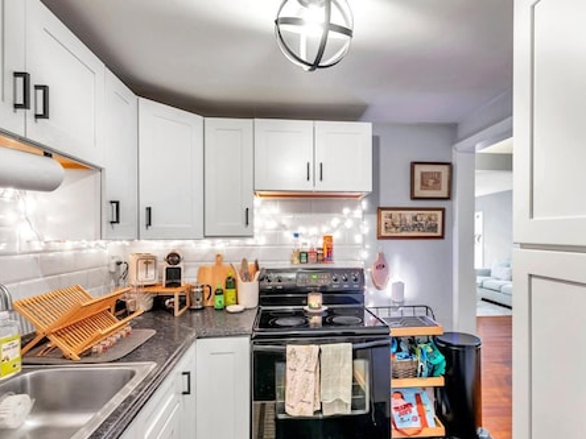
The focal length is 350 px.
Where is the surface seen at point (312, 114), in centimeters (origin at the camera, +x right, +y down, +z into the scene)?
(16, -80, 273)

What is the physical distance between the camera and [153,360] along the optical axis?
143cm

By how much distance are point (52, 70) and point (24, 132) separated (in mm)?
328

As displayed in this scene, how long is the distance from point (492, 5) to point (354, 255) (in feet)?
6.01

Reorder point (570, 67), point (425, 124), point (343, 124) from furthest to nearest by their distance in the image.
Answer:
1. point (425, 124)
2. point (343, 124)
3. point (570, 67)

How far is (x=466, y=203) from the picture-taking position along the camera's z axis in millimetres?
2916

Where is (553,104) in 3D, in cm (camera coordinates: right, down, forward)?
(61, -27, 80)

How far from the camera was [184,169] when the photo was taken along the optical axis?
2.41 metres

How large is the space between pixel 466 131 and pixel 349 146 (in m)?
1.04

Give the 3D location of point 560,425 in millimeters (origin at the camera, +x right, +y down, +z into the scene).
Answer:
(613, 472, 742)

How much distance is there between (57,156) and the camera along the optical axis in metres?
1.44

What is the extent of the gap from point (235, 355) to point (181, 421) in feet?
1.30

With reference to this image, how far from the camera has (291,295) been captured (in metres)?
2.51

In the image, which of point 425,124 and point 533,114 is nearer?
point 533,114

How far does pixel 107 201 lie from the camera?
1830 mm

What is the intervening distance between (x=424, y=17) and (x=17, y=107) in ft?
5.14

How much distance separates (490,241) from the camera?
8.20 m

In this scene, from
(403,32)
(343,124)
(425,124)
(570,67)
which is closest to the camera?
(570,67)

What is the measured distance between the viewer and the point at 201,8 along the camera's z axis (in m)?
1.56

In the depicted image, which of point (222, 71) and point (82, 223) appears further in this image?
point (222, 71)

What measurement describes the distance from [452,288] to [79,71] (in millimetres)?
2873

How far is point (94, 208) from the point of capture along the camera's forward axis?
1.76m
